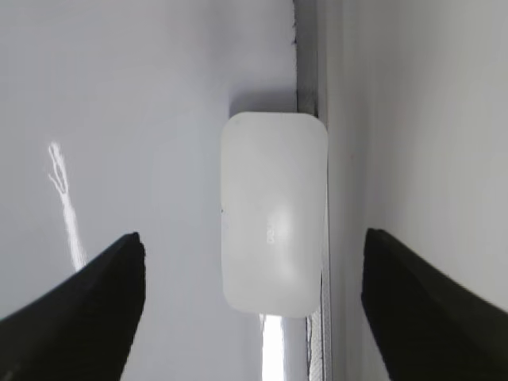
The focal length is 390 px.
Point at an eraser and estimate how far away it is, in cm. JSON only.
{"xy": [274, 215], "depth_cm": 24.2}
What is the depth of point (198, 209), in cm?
27.3
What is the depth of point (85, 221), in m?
0.284
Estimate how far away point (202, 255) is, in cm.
28.2
